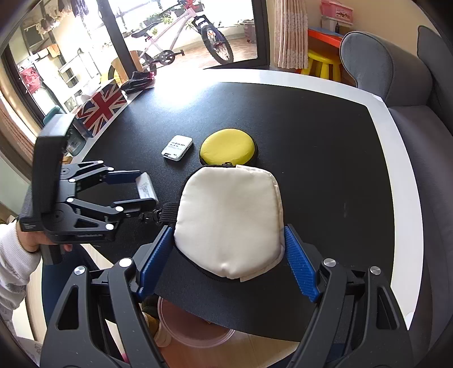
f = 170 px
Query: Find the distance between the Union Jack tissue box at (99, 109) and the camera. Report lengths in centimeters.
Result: That's 36.5 centimeters.
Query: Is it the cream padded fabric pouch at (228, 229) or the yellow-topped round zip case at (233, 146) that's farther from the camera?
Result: Farther: the yellow-topped round zip case
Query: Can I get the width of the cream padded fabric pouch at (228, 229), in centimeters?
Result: I'd put it at 7.2 centimeters.
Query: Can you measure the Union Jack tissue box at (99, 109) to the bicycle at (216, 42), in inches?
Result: That's roughly 55.0 inches.
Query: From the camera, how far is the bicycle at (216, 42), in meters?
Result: The depth is 1.211 meters.
